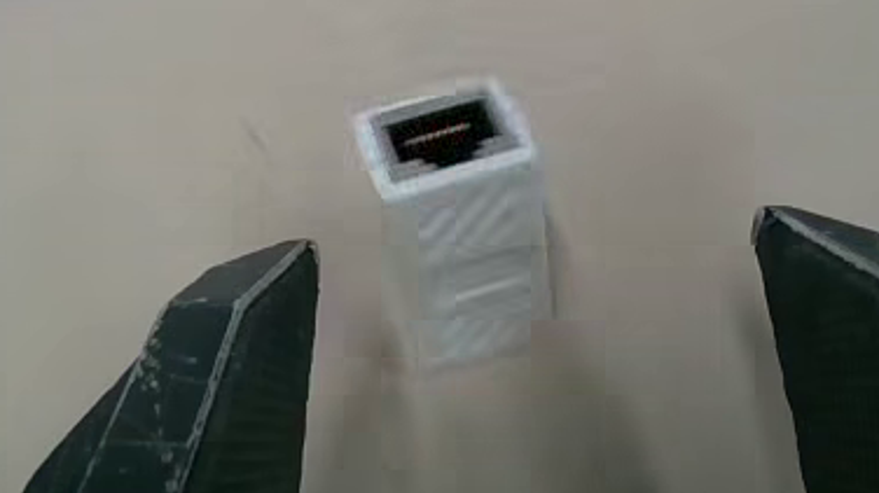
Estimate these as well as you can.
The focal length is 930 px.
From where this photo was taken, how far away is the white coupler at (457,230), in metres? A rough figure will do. Approximately 0.11 m.
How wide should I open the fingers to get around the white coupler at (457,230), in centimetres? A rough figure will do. I'd say 2 cm.
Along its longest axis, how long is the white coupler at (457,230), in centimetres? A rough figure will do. About 4 cm.
